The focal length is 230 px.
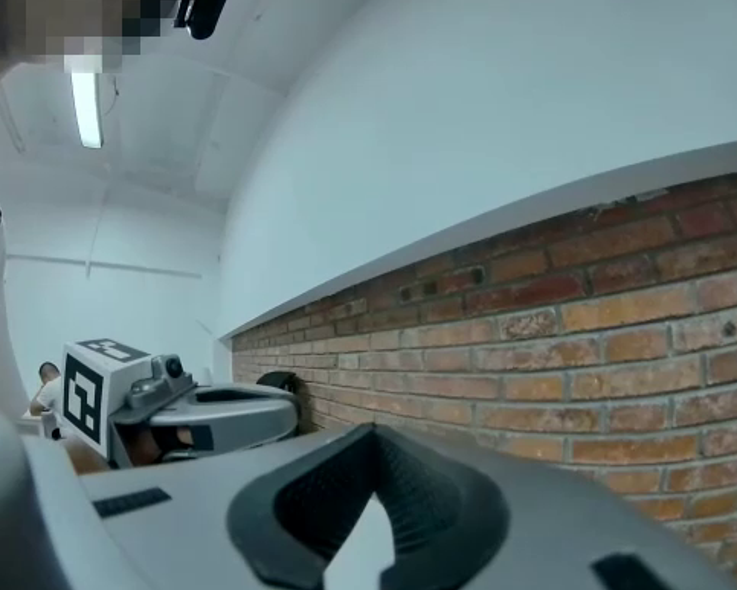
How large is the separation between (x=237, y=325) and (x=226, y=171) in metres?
1.796

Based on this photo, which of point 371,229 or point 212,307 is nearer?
point 371,229

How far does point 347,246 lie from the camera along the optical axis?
56.2 centimetres

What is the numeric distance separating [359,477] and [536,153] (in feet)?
1.378

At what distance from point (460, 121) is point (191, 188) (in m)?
3.031

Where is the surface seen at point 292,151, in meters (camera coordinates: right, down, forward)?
(-0.369, -0.690, 1.009)

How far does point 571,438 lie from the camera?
0.875ft

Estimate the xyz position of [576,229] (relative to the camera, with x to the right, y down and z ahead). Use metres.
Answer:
(0.362, -0.125, 0.315)

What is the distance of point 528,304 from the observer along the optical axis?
1.209 ft

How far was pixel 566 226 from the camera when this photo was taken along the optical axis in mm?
327

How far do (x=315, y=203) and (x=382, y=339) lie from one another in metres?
0.481

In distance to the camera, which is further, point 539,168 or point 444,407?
point 444,407

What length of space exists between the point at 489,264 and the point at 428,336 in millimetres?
213

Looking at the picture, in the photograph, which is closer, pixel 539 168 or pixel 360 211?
pixel 539 168

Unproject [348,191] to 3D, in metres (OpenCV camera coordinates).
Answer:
(-0.054, -0.275, 0.592)

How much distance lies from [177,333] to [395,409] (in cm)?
247.4

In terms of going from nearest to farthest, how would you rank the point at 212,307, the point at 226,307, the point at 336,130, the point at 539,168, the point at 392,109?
1. the point at 539,168
2. the point at 392,109
3. the point at 336,130
4. the point at 226,307
5. the point at 212,307

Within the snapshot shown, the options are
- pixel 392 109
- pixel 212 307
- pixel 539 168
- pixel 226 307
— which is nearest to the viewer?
pixel 539 168

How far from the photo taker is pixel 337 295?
818mm

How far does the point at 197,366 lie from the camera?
2.024 meters

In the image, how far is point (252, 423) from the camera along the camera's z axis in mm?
122

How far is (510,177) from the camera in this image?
290 mm

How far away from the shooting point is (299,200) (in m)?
0.828
